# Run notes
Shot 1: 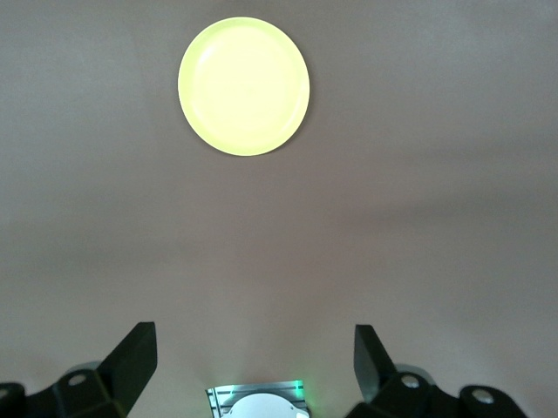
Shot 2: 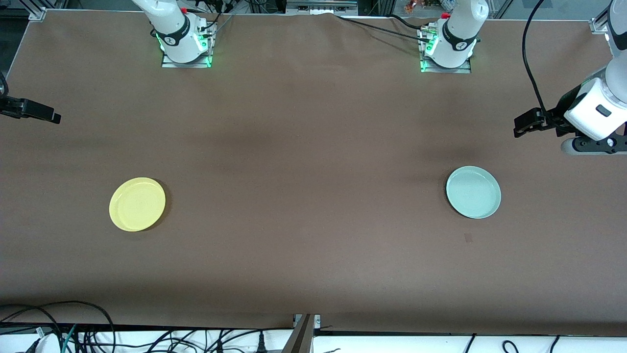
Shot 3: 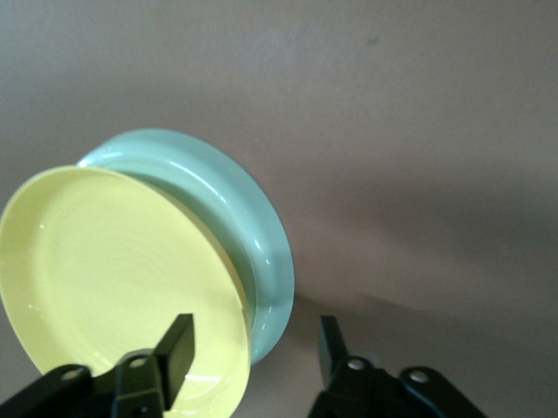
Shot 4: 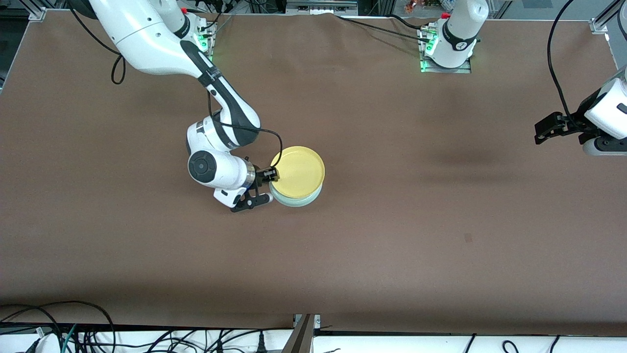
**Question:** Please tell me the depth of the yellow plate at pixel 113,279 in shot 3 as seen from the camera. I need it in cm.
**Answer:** About 22.4cm.

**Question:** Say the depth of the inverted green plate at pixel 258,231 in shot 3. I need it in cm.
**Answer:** Depth: 19.1cm.

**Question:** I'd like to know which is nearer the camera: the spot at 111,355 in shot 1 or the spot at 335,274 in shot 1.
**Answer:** The spot at 111,355 in shot 1 is in front.

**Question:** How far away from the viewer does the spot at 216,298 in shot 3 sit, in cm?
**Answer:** Close to 19.8cm.

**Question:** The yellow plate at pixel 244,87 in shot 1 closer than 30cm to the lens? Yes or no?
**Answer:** no

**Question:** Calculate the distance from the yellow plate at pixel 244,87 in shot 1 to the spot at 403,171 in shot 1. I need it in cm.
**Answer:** That's roughly 27.1cm.

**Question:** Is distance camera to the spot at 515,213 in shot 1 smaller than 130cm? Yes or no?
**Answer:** yes

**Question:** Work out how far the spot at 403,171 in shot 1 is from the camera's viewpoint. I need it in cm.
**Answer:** It's 52.2cm away.

